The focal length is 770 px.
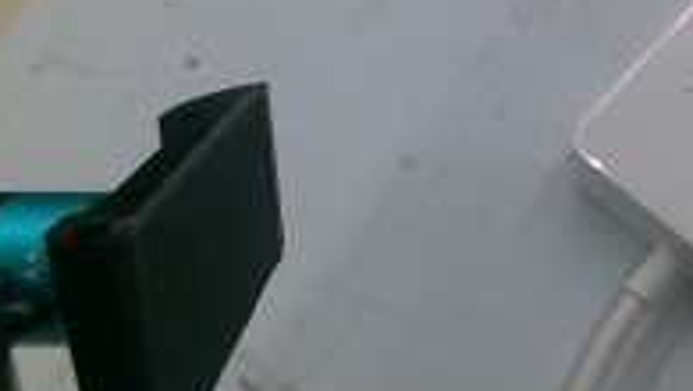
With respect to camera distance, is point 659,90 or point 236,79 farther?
point 236,79

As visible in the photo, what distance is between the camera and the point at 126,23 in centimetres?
33.0

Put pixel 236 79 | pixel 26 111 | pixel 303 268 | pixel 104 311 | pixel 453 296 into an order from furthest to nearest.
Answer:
pixel 26 111 → pixel 236 79 → pixel 303 268 → pixel 453 296 → pixel 104 311

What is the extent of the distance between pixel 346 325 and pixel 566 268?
70 mm

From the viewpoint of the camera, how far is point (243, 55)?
30.4cm

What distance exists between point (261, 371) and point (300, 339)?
15 mm

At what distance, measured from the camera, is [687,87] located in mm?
208

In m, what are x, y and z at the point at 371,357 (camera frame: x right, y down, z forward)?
(0.009, 0.049, 0.241)

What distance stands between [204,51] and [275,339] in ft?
0.40

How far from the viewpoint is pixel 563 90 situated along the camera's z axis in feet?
0.83

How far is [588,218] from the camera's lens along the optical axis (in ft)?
0.77

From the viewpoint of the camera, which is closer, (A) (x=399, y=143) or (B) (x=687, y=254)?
(B) (x=687, y=254)

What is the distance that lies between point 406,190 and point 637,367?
0.09 m

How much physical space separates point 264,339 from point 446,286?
6.0 centimetres

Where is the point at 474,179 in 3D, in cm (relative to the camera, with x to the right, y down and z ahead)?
(4.3, -0.5, 25.1)

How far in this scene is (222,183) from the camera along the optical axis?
3.64 inches

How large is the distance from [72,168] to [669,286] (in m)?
0.22

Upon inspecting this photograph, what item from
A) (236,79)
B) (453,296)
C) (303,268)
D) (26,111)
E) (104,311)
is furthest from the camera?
(26,111)

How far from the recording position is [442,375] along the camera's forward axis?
0.760 feet

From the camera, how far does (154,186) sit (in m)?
0.08

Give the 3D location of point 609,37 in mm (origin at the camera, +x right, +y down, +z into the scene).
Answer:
(91, -55, 254)

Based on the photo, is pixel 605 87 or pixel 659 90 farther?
pixel 605 87

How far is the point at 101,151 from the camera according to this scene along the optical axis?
0.31 meters
